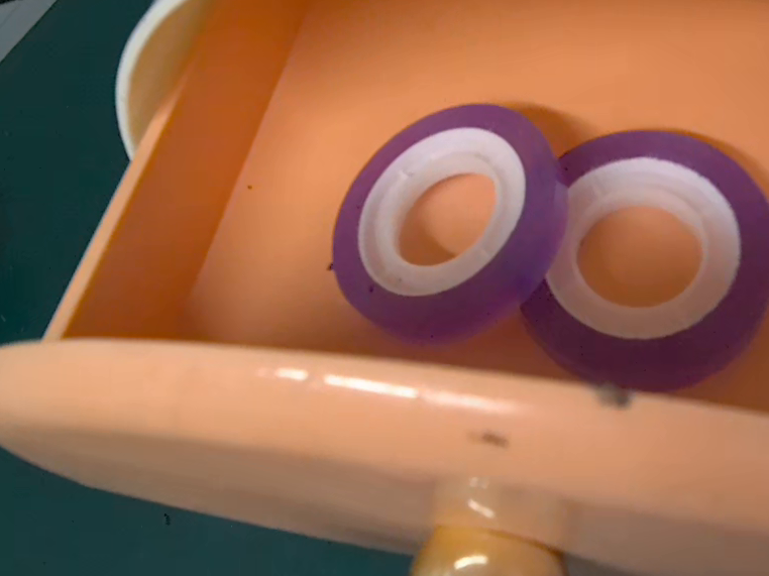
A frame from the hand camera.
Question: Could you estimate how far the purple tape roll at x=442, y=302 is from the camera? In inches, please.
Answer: ~5.0 inches

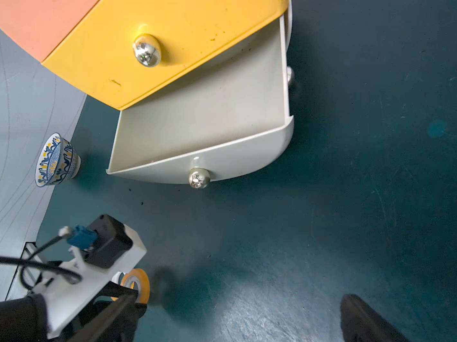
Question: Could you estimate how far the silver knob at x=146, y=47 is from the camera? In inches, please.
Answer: ~7.1 inches

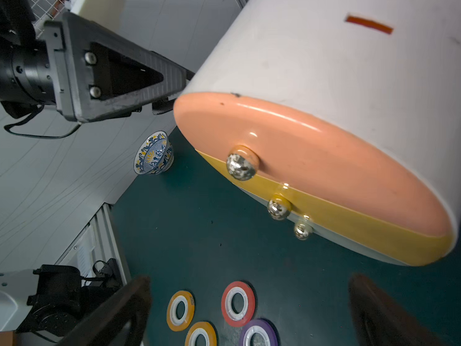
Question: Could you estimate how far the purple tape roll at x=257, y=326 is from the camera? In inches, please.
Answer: ~11.1 inches

